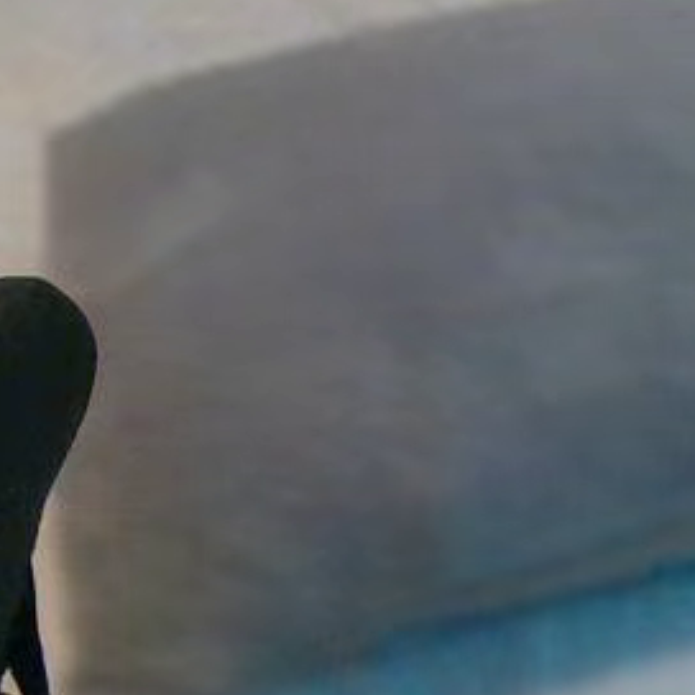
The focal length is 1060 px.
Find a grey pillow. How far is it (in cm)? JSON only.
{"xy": [417, 282], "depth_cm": 27.6}
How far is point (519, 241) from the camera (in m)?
0.28
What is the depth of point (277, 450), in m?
0.25
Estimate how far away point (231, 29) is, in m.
0.75
